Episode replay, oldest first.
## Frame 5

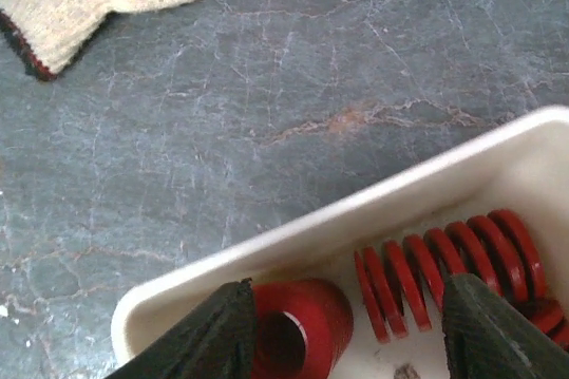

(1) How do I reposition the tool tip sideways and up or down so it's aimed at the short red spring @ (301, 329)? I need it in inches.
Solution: Left: 0.3 inches and down: 0.2 inches.
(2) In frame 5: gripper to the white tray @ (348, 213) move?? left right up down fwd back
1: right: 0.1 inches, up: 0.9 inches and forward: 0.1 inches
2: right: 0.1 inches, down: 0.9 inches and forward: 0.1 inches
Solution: 1
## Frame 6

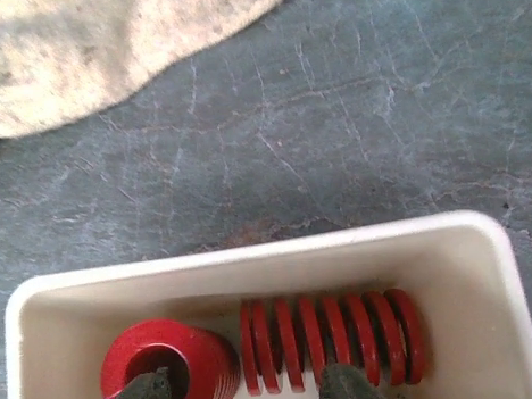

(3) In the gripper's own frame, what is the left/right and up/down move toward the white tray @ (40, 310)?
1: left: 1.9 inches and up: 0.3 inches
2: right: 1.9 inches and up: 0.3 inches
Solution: 1
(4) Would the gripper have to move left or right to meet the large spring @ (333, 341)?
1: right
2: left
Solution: 1
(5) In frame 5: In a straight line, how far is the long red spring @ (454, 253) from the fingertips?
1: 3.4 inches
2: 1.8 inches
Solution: 2
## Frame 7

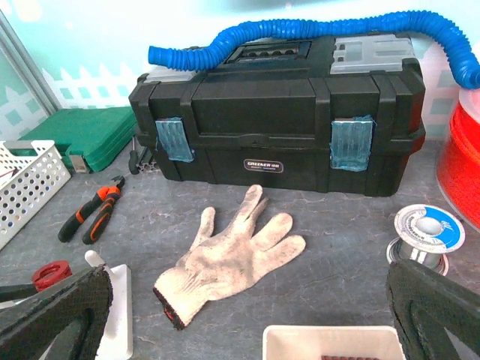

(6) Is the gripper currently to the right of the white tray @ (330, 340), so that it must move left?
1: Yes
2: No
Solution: 2
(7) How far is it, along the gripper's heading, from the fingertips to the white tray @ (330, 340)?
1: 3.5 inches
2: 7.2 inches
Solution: 1
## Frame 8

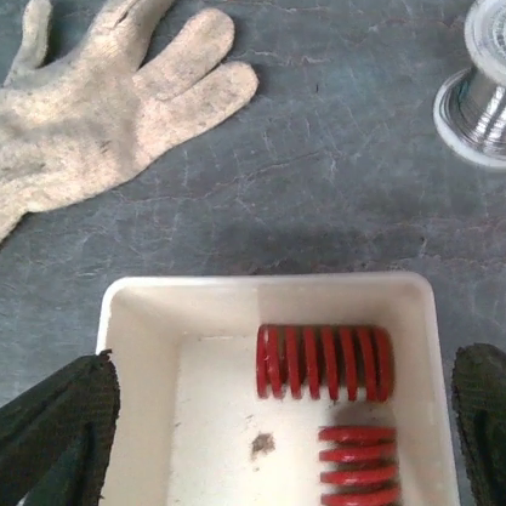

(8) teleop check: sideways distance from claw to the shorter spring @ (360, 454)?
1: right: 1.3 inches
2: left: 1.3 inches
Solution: 1
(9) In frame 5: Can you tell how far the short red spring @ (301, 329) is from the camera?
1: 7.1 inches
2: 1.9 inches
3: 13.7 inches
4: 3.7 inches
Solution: 4
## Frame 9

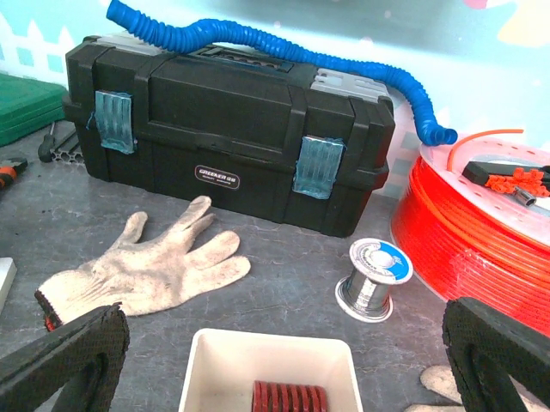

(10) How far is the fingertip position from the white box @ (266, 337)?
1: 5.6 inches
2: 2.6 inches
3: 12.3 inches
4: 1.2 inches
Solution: 1
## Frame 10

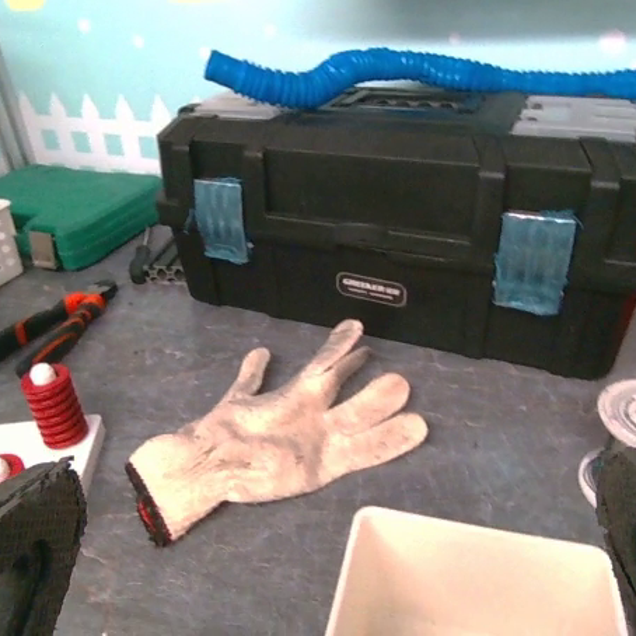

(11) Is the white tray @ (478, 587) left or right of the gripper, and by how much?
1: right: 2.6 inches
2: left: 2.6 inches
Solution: 1
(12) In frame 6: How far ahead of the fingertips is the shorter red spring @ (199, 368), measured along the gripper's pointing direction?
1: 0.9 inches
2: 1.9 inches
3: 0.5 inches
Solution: 3
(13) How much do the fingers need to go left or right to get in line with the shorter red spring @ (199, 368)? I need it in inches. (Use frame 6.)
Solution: Left: 0.3 inches.
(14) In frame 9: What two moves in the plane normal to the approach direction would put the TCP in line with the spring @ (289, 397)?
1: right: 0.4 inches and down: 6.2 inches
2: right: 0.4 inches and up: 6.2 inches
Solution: 1
